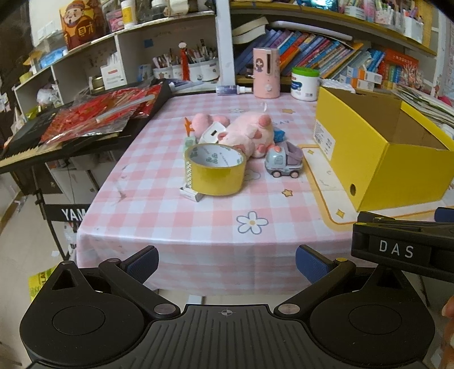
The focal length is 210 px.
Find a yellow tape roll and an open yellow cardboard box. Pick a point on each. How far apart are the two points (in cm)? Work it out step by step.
Yellow tape roll: at (215, 169), depth ≈ 27.9 cm
Open yellow cardboard box: at (380, 159), depth ≈ 20.7 cm
Difference in the image plane ≈ 20.3 cm
Depth difference = 27.9 - 20.7 = 7.2 cm
Total distance = √(difference in the image plane² + depth difference²) = √(20.3² + 7.2²) = 21.5 cm
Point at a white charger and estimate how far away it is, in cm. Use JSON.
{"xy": [211, 132], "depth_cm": 36.0}
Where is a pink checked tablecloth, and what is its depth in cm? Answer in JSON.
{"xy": [170, 216], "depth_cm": 29.2}
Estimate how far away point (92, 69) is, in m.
0.838
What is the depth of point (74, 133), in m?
0.432
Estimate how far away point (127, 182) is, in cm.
35.6
